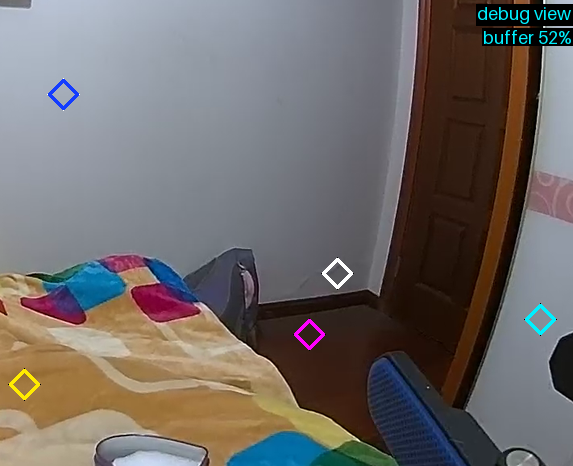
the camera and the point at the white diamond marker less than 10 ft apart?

yes

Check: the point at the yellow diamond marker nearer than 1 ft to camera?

no

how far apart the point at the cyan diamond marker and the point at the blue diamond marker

about 5.2 ft

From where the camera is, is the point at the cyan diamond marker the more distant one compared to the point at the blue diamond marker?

no

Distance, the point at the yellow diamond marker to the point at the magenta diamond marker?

about 5.7 ft

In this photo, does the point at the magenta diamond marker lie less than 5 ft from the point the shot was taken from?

no

